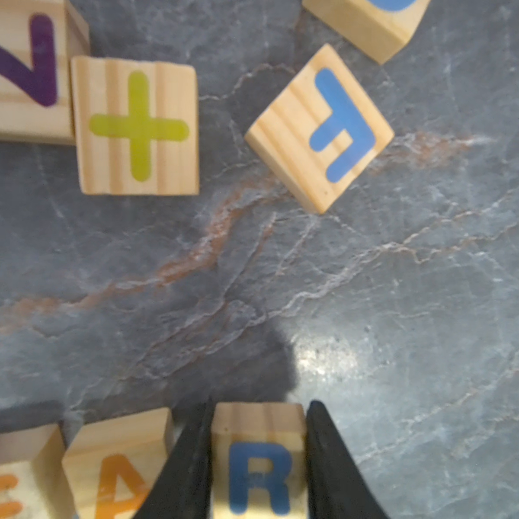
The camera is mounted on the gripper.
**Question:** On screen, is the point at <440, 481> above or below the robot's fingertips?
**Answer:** below

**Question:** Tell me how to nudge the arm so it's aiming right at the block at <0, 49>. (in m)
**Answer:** left 0.056 m / up 0.097 m

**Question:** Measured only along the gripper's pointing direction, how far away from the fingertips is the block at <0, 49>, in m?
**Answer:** 0.016 m

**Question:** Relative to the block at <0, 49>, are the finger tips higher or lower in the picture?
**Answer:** lower

